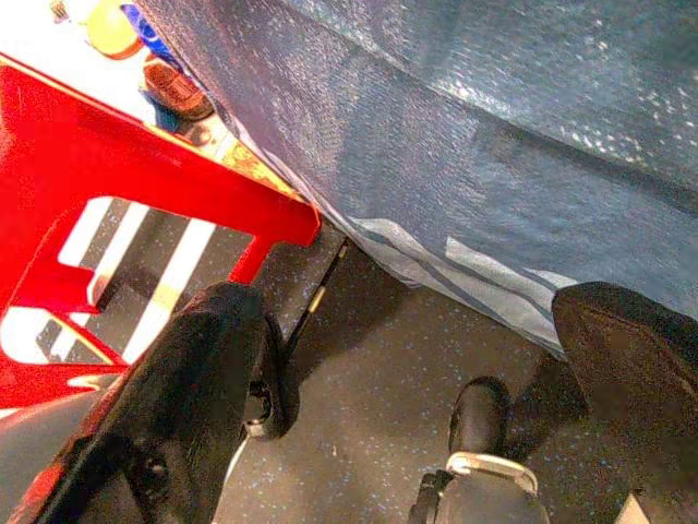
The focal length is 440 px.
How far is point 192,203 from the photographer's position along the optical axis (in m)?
0.445

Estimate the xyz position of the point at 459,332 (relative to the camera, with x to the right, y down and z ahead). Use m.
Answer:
(0.152, 0.105, 0.611)

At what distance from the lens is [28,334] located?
83.2 cm

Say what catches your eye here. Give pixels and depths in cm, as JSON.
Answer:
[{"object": "red stool", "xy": [125, 171], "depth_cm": 36.8}, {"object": "floor", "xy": [382, 404], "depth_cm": 63.2}]

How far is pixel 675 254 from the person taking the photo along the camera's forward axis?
165mm

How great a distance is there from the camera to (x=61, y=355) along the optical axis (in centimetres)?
80.1

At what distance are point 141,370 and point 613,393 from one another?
8.2 cm

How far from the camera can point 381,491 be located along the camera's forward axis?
0.624m

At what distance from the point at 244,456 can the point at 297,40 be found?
64.3 centimetres

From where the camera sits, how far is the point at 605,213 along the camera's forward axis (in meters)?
0.165

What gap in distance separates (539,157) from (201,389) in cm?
13.6

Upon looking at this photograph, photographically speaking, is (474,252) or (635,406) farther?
(474,252)

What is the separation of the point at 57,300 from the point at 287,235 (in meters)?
0.418

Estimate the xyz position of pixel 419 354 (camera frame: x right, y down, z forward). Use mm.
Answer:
(98, 137, 623)

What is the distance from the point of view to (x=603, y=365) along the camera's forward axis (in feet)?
0.273

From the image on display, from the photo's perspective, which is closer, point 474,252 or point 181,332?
point 181,332

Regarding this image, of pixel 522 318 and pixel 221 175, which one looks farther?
pixel 221 175

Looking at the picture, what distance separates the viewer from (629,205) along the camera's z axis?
0.152 m
